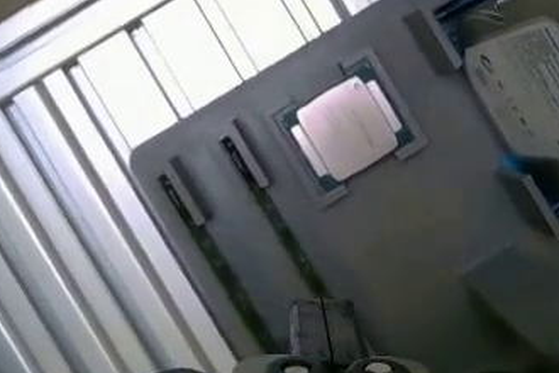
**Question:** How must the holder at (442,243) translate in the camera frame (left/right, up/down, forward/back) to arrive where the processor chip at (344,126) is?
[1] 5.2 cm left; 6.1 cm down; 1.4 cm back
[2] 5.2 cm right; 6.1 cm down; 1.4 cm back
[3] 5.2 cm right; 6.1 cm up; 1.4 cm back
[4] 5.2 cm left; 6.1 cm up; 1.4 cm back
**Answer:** [4]

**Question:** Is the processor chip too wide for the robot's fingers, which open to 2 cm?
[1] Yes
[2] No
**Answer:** [1]

